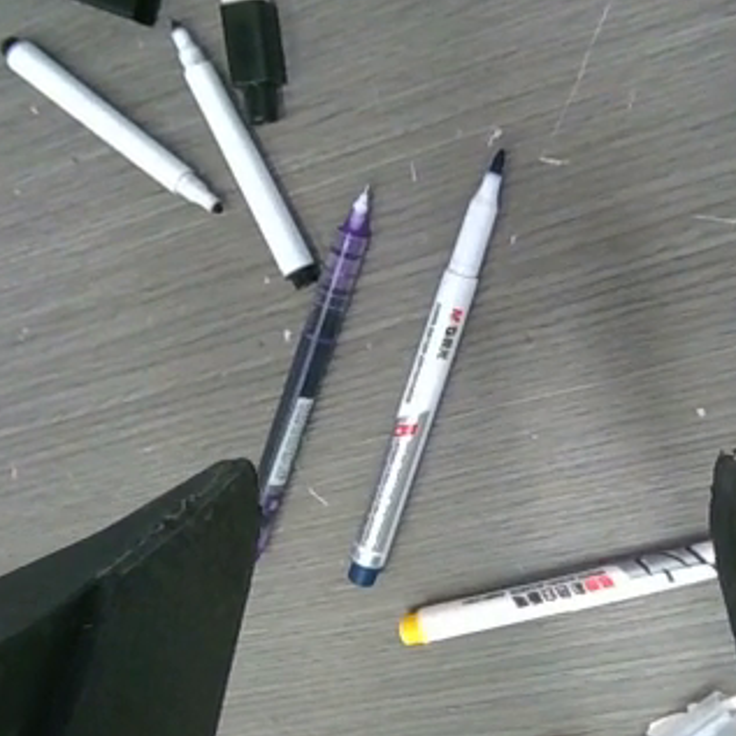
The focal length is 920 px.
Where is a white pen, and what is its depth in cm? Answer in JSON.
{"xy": [29, 61], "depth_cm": 27.2}
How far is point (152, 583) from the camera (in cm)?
10.3
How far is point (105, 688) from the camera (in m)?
0.091
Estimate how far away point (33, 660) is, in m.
0.078
